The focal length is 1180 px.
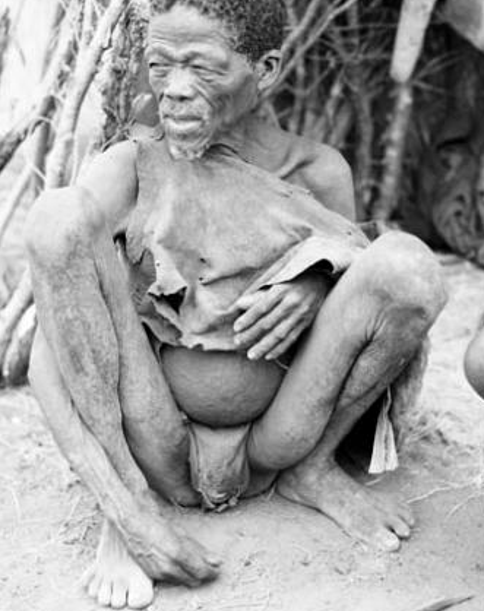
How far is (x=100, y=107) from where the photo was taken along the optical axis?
2971 millimetres

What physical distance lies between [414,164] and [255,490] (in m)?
2.07

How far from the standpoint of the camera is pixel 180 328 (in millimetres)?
2485

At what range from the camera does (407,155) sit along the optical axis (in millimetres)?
4441

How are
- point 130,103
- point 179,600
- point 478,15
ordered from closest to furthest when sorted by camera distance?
point 179,600
point 130,103
point 478,15

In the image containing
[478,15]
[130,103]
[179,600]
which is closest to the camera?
[179,600]

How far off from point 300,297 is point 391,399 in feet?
1.18

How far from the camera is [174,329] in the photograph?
2509 mm

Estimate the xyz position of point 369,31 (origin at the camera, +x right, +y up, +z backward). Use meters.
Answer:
(0.44, 0.96, -4.09)

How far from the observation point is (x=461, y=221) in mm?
4360

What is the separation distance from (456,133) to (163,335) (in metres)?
2.22

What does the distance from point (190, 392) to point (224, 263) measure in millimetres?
292

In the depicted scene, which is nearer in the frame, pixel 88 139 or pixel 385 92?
pixel 88 139

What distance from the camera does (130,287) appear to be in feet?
8.35

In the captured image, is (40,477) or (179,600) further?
(40,477)

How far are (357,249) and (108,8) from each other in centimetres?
93

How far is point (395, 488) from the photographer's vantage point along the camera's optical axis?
285cm

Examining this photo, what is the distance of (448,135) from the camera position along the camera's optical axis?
14.4 ft

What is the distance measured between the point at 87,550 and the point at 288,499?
48 cm

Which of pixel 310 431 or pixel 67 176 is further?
pixel 67 176

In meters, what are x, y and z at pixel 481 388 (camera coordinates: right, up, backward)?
(0.48, -0.16, -2.35)

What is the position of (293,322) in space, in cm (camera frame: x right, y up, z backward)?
(11, -3, -245)

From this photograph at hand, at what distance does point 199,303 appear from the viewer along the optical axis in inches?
98.3
